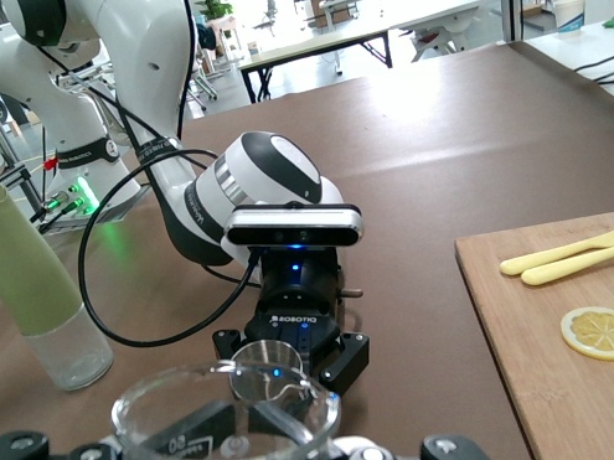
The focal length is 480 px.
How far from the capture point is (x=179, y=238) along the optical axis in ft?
1.610

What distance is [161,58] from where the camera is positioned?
50.3cm

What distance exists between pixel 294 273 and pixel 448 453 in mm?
299

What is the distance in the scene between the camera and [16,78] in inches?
32.98

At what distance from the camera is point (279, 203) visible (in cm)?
43.8

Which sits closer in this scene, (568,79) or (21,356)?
(21,356)

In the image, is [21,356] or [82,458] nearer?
[82,458]

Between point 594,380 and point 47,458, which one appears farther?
point 594,380

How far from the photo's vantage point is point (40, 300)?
0.471m

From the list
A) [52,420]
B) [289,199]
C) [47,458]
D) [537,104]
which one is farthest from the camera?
[537,104]

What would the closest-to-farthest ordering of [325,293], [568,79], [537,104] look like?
[325,293], [537,104], [568,79]

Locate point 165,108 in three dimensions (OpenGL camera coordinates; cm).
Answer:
(-15.8, 13.6, -52.9)

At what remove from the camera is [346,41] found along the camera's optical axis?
252.0 cm

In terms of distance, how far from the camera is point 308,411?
0.432 feet

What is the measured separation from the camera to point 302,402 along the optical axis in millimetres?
137

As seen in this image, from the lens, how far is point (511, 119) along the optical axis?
908 millimetres

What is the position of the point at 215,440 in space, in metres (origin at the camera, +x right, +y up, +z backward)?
(-0.024, -0.055, -0.123)

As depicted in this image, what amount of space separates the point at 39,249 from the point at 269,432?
0.433 meters

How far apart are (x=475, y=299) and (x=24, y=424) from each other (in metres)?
0.485

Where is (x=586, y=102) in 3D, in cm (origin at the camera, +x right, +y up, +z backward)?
(49.9, 22.9, -88.8)

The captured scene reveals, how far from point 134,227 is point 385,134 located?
1.772 feet

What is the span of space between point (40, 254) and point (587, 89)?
976 millimetres

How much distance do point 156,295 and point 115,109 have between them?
0.259 m
